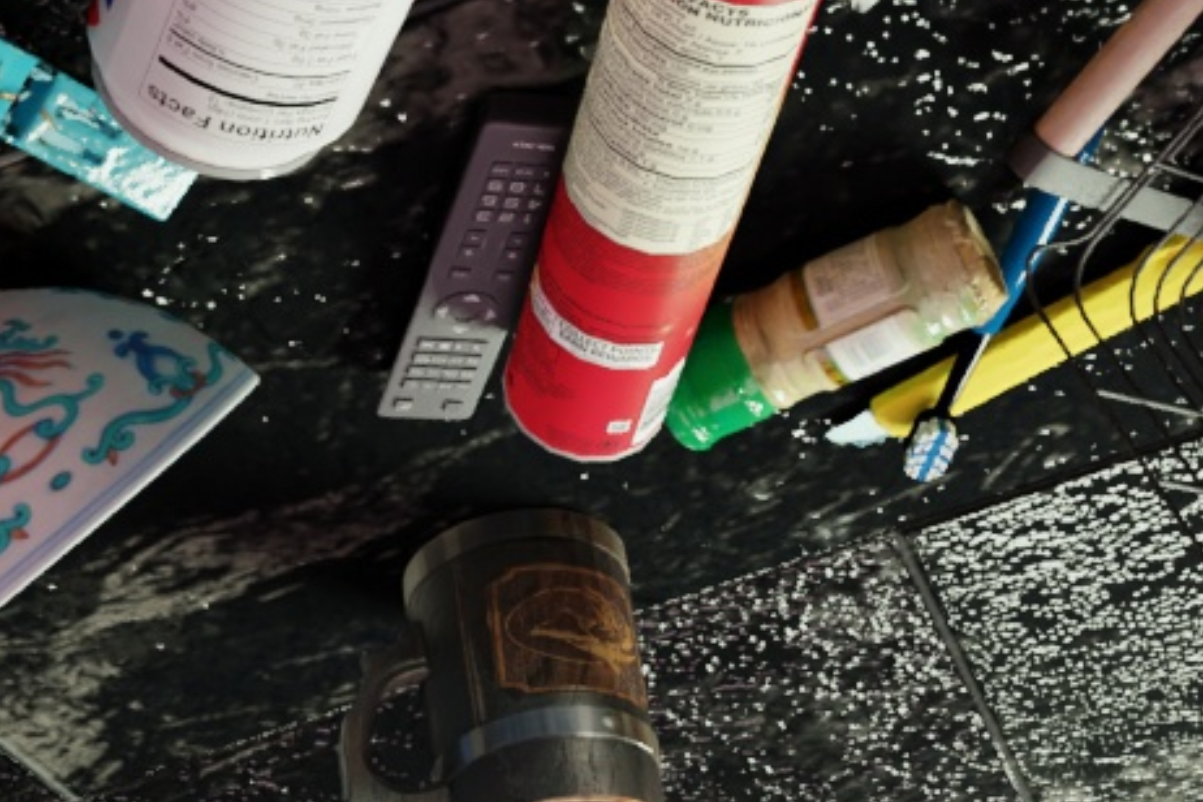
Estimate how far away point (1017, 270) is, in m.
0.748
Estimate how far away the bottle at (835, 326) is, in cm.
73.8
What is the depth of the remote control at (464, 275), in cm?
70.7
